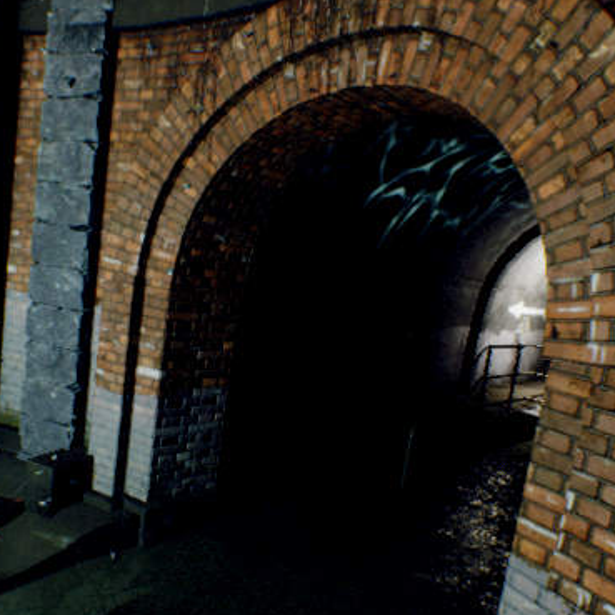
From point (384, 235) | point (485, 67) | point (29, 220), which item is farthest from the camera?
point (384, 235)

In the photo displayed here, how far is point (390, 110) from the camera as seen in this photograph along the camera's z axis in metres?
4.16

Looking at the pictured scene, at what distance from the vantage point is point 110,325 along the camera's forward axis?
487cm

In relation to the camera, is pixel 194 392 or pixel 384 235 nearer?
pixel 194 392

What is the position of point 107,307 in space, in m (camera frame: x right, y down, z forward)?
(-1.89, 0.01, 4.89)

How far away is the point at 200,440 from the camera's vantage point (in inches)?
208

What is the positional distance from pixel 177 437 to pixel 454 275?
653 cm

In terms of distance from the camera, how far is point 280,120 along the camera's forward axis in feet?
13.9

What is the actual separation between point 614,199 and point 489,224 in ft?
24.4

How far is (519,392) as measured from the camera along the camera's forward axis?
12.1 metres

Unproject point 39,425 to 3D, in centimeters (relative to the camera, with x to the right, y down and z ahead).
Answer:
(-270, 120, 510)

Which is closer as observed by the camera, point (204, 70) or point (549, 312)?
point (549, 312)

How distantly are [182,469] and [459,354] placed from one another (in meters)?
7.24

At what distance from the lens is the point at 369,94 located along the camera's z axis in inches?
152

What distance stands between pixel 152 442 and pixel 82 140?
2.87 meters

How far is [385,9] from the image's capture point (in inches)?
135

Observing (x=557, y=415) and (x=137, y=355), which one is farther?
(x=137, y=355)

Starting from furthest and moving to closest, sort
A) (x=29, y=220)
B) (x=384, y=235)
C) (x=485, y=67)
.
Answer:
1. (x=384, y=235)
2. (x=29, y=220)
3. (x=485, y=67)

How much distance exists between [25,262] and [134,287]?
1.47 metres

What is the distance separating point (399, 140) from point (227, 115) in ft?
8.43

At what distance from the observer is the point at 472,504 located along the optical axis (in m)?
7.70

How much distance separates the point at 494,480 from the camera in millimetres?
8869

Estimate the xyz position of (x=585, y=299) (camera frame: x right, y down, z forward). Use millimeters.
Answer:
(1249, -25, 2522)
